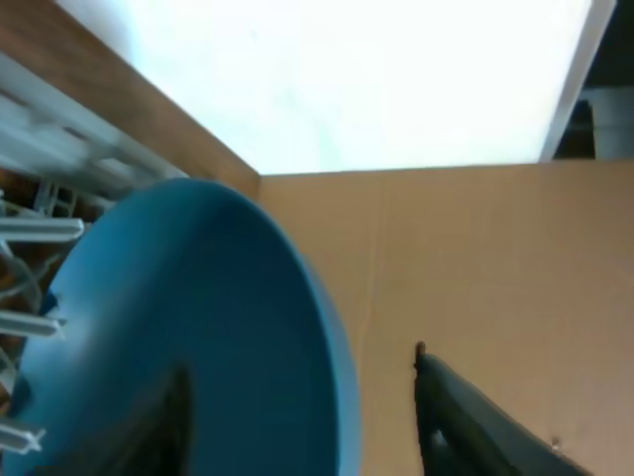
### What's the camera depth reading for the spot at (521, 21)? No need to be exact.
0.31 metres

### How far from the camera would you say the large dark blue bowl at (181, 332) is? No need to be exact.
0.23 metres

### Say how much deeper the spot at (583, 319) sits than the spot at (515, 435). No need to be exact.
0.38 metres

